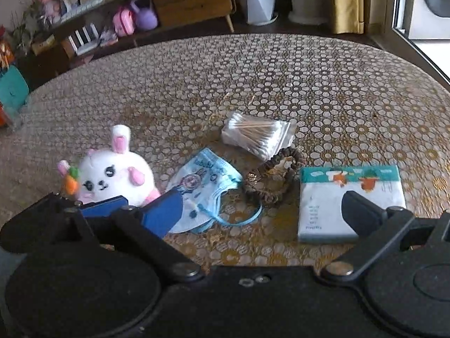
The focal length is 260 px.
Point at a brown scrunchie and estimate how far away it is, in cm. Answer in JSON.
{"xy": [272, 177], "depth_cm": 31.0}
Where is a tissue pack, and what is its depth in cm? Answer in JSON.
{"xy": [324, 202], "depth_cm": 25.4}
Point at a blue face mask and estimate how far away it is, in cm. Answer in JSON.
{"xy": [206, 184], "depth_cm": 29.7}
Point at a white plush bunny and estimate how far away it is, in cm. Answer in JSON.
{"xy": [111, 177], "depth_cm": 24.6}
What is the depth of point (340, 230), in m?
0.23
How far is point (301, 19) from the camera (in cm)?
163.4
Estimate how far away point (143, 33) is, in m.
1.56
